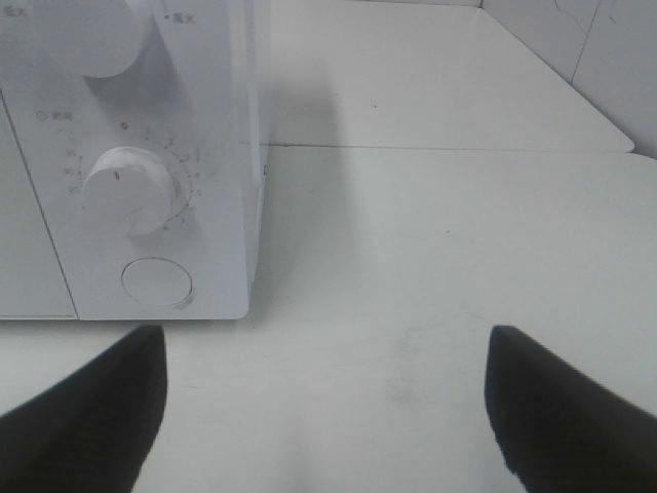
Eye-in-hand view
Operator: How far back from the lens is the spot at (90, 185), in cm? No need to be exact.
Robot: 22cm
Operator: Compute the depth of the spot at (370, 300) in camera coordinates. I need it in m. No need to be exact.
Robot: 0.34m
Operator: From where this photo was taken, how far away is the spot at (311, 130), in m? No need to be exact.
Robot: 0.54m
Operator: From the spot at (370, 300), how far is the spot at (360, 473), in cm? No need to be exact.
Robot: 12cm
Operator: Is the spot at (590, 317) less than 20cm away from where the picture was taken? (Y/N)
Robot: N
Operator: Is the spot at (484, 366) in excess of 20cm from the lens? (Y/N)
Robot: Y
